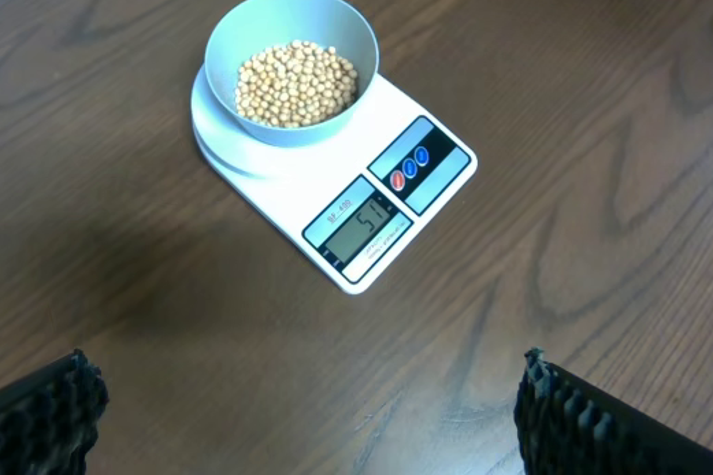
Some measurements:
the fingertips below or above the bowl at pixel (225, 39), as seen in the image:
below
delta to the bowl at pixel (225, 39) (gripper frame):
left by 2.5 inches / up by 2.2 inches / forward by 11.0 inches
